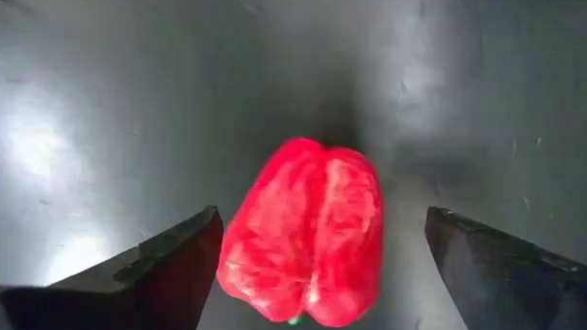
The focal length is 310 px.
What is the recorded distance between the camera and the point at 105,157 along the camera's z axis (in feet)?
0.556

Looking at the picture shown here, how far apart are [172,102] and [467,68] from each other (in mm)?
137

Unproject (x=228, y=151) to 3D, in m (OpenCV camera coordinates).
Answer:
(-0.032, -0.007, 0.156)

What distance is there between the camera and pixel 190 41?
0.488 feet

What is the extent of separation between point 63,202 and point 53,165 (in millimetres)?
22

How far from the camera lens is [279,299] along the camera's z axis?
101 millimetres

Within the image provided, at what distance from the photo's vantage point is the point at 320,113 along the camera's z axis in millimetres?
144

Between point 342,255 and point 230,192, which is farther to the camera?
point 230,192

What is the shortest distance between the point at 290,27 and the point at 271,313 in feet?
0.382

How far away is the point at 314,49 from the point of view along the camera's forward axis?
139 millimetres

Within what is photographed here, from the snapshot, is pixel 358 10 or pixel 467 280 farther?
pixel 358 10

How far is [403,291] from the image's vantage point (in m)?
0.154

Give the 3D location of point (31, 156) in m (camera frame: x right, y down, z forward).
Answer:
(-0.150, -0.005, 0.179)

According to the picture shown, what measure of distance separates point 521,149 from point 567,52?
4.1 centimetres

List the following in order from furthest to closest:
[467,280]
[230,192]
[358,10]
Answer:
[230,192] → [358,10] → [467,280]

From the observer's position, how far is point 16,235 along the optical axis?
19.2 centimetres

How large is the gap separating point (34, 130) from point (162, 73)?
0.284 feet

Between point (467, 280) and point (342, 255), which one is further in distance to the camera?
point (342, 255)

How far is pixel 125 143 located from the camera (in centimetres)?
16.6

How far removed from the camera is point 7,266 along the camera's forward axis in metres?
0.198

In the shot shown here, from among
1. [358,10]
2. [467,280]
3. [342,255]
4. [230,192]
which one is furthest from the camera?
[230,192]

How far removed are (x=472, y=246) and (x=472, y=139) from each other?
70 mm

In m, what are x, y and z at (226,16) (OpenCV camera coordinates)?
(-0.031, -0.068, 0.143)
